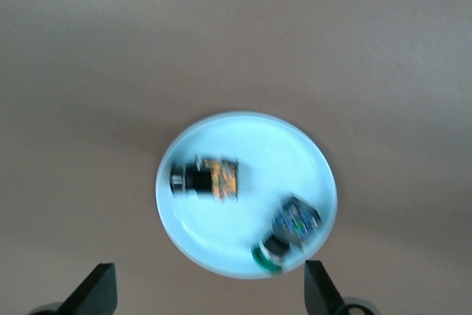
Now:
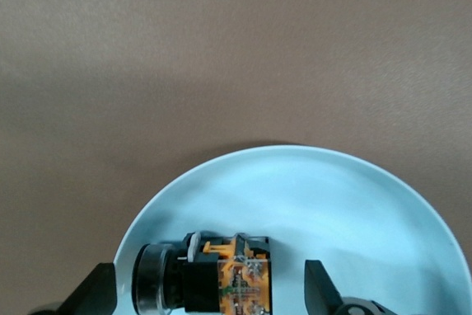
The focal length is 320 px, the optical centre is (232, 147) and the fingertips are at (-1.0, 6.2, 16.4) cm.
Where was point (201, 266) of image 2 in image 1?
[204, 173]
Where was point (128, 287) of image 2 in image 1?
[166, 183]
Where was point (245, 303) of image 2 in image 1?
[224, 191]
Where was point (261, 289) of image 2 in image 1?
[232, 185]
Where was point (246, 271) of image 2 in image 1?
[226, 176]
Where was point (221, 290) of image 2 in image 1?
[213, 184]
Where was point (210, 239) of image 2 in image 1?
[208, 159]
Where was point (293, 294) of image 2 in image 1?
[250, 189]
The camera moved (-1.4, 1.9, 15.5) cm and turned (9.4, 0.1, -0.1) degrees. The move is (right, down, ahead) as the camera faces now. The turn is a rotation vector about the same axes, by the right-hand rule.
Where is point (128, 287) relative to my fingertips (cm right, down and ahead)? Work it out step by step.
In image 1: (166, 183)
Lens distortion: small
Corrected for the turn = (166, 183) rotated by (-9.4, -0.1, 0.1) degrees = (163, 238)
Disparity in y = 238 − 287 = -49 px
Pixels from centre = 238 − 147 = 91 px
Depth = (focal length × move down − pixels from centre × move ahead) ÷ disparity = (320 × 1.9 − 91 × 15.5) ÷ (-49) = (608 − 1410.5) ÷ (-49) = -802.5 ÷ (-49) = 16.4 cm
Right of the camera = (x − centre x) × depth ÷ focal length = (128 − 232) × 16.4 ÷ 320 = -5.3 cm
Down from the camera = (y − centre y) × depth ÷ focal length = (287 − 147) × 16.4 ÷ 320 = 7.2 cm
Offset = (right, down, depth) − fingertips = (-5.3, 7.2, 16.4) − (-1.0, 6.2, 16.4) = (-4.3, 1.0, 0.0) cm
Between the fingers? maybe
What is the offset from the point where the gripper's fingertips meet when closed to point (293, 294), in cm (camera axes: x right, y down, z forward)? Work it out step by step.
In image 1: (250, 189)
Lens distortion: small
Corrected for the turn = (250, 189) rotated by (-9.4, -0.1, 0.1) degrees = (250, 244)
Disparity in y = 244 − 294 = -50 px
Pixels from centre = 244 − 147 = 97 px
Depth = (focal length × move down − pixels from centre × move ahead) ÷ disparity = (320 × 1.9 − 97 × 15.5) ÷ (-50) = (608 − 1503.5) ÷ (-50) = -895.5 ÷ (-50) = 17.9 cm
Right of the camera = (x − centre x) × depth ÷ focal length = (293 − 232) × 17.9 ÷ 320 = 3.4 cm
Down from the camera = (y − centre y) × depth ÷ focal length = (294 − 147) × 17.9 ÷ 320 = 8.2 cm
Offset = (right, down, depth) − fingertips = (3.4, 8.2, 17.9) − (-1.0, 6.2, 16.4) = (4.4, 2.0, 1.5) cm
Between the fingers? no
